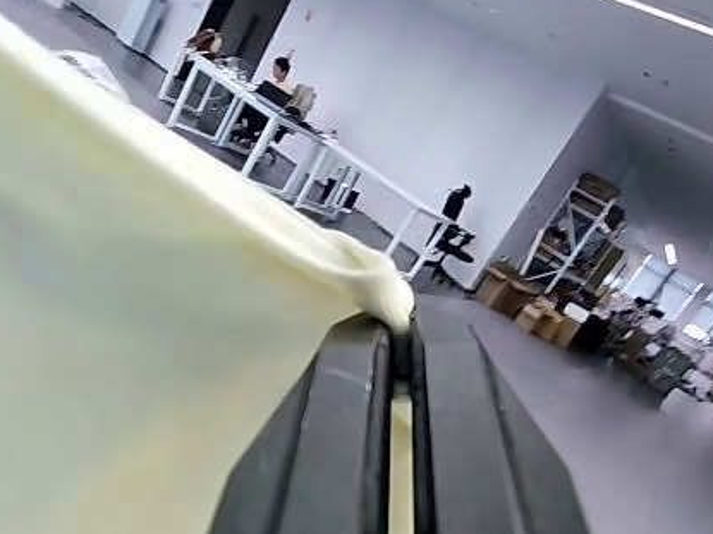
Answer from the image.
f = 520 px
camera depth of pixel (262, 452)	2.5in
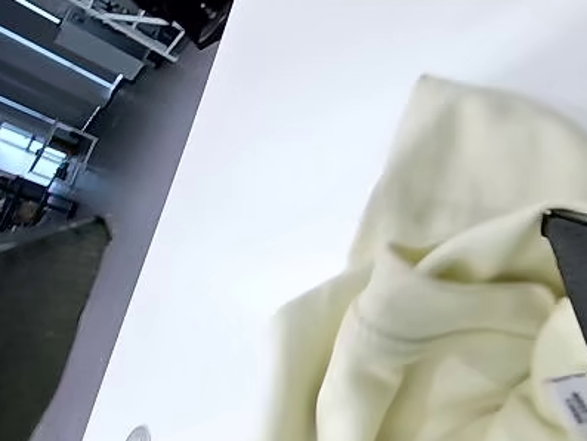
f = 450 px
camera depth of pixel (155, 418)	16.1in
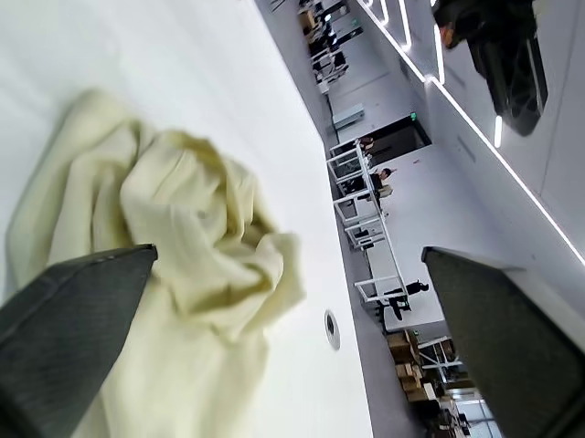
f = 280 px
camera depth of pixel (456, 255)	3.1in
